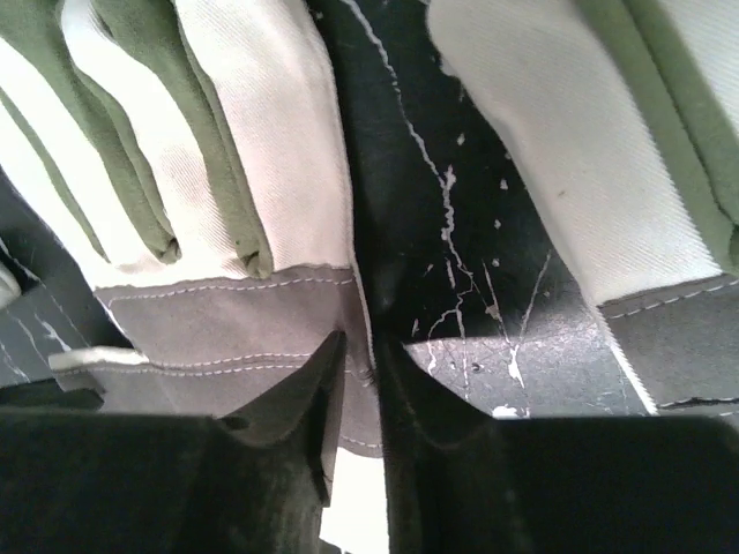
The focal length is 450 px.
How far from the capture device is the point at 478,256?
0.122 m

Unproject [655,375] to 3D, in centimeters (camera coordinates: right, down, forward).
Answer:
(7.1, 2.4, 11.2)

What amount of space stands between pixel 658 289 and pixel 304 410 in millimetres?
81

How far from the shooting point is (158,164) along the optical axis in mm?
131

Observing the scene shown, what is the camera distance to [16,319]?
0.249 meters

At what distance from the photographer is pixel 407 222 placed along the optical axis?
12.4 centimetres

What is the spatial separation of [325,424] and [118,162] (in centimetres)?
10.9

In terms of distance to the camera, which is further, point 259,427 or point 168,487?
point 259,427

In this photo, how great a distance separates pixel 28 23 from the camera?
11.8cm

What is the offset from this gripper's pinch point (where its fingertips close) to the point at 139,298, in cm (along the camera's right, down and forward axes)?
(-8.3, -1.3, 1.8)

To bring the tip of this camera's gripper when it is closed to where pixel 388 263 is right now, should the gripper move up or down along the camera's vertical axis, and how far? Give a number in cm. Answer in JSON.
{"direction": "up", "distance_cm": 2.5}

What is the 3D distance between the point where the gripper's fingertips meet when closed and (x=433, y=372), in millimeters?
26

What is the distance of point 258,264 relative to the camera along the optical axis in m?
0.138

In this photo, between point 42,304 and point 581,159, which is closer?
point 581,159

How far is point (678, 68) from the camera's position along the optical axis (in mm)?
79

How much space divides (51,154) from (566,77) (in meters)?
0.152

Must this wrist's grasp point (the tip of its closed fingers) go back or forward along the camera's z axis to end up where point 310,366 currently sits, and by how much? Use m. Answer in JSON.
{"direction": "back", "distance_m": 0.041}

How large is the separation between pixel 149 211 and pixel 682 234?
0.470 ft

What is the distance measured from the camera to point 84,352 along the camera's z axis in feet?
0.682

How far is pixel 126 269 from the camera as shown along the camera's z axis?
0.160 metres

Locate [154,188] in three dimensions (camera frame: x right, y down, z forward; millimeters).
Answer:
(-65, -28, 136)

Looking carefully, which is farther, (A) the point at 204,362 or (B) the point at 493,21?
(A) the point at 204,362

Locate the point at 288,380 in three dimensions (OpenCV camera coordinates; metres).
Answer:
(-0.018, 0.022, 0.099)

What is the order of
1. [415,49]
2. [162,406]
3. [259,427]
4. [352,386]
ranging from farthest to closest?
1. [162,406]
2. [352,386]
3. [415,49]
4. [259,427]

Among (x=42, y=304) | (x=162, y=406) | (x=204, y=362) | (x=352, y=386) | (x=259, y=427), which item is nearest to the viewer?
(x=259, y=427)
